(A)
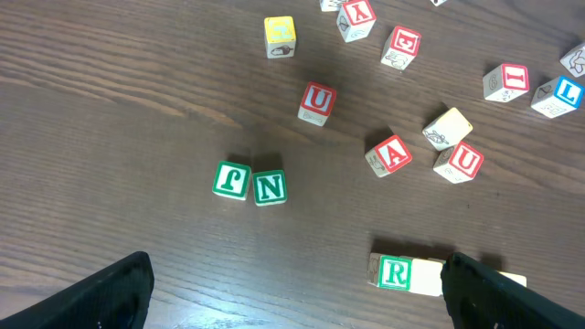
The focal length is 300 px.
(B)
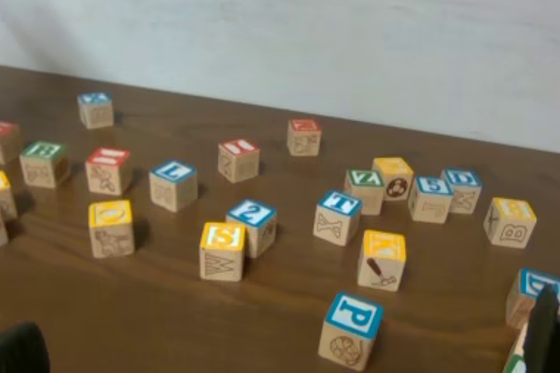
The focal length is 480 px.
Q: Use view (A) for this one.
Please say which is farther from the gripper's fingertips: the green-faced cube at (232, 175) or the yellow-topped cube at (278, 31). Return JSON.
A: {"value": "yellow-topped cube"}
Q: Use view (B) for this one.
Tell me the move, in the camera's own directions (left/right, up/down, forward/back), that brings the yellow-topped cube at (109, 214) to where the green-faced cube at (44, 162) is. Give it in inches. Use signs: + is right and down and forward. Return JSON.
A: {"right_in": -3.1, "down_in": -1.7, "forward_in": 2.4}
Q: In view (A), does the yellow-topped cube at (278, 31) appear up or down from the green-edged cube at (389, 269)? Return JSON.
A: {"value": "up"}
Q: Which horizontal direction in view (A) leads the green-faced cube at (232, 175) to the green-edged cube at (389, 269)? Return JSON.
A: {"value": "right"}
